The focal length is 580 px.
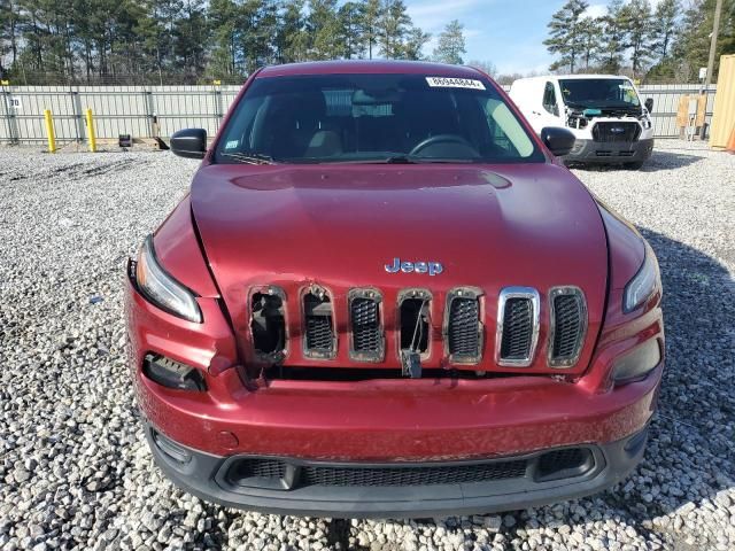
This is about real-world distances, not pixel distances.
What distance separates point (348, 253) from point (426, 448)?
62 cm

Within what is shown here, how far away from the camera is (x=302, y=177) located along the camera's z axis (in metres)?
2.45

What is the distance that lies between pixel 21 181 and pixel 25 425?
10.1m

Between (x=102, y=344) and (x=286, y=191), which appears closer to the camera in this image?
(x=286, y=191)

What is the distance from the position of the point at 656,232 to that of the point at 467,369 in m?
5.88

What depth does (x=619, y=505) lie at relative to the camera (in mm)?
2223

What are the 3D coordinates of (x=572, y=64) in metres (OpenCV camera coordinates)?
(22.04, -22.66, 61.97)

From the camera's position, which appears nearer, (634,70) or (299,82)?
(299,82)

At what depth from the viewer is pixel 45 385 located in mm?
3105

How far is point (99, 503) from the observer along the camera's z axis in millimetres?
2186

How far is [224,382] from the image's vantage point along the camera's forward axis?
1.69 m

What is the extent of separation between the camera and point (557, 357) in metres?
1.75

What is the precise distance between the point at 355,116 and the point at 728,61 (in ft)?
56.1

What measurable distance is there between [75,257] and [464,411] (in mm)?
5095

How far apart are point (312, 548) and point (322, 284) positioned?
0.97m

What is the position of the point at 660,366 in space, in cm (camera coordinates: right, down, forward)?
(97, 30, 191)

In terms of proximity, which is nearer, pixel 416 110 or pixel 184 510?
pixel 184 510

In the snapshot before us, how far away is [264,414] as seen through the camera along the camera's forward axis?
163 centimetres

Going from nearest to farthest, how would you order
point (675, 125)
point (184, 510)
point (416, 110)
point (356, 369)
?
point (356, 369) < point (184, 510) < point (416, 110) < point (675, 125)

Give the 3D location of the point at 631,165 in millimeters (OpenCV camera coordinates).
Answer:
(5927, -2466, 12961)

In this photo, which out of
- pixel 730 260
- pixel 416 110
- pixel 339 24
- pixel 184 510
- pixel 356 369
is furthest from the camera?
pixel 339 24

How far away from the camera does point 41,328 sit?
3.85 meters

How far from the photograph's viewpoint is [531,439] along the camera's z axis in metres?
1.66
